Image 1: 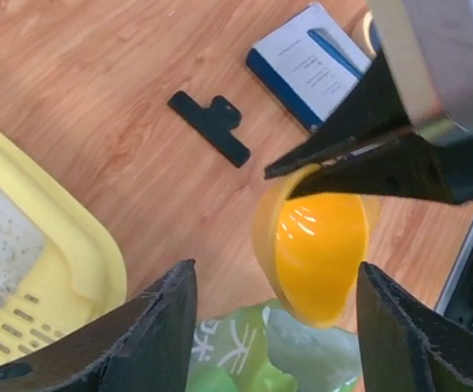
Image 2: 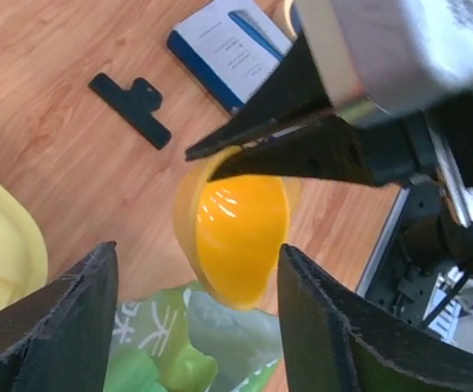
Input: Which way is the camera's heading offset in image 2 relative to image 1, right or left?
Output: right
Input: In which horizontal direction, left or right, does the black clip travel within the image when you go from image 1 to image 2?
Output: left
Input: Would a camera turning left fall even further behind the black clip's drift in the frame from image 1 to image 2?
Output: no
